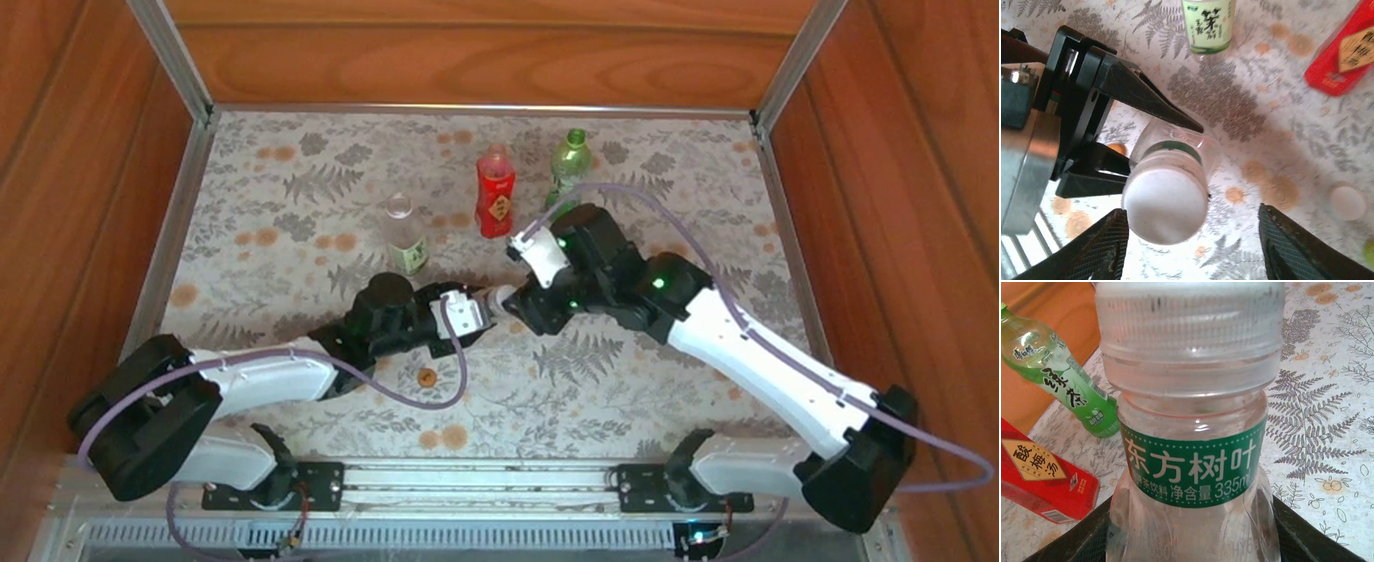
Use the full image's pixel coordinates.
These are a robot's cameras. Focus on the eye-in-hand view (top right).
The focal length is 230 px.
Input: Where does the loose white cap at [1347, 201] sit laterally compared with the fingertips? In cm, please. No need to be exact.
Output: right: 19
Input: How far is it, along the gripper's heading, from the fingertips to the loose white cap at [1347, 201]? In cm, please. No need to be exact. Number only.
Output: 13
